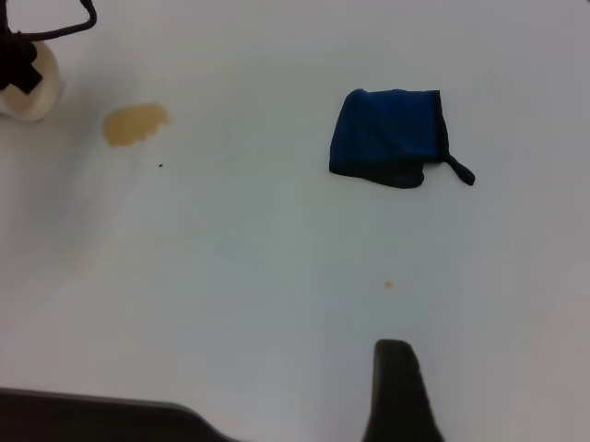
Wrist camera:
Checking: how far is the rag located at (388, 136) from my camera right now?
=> 59.8 cm
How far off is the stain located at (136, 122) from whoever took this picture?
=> 62.4 cm
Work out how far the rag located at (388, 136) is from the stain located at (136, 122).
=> 27.6 cm
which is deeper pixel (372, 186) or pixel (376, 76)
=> Pixel (376, 76)
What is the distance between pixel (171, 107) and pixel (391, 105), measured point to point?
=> 24.8 cm
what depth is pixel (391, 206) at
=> 56.3 cm
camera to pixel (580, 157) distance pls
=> 59.8 cm
